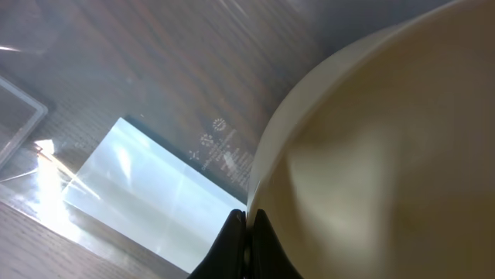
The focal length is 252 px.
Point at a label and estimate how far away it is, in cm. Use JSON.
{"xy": [150, 203], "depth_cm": 18.9}
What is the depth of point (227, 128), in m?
0.19
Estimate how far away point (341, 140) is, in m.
0.14
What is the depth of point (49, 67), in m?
0.17
